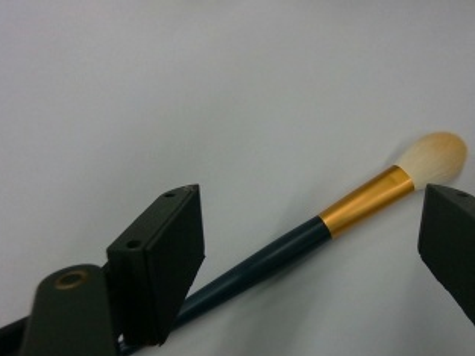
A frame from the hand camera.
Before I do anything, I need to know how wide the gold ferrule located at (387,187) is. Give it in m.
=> 0.013 meters
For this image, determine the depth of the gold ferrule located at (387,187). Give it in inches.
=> 6.1 inches
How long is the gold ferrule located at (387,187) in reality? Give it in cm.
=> 4.5 centimeters
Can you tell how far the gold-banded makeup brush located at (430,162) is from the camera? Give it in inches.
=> 6.0 inches
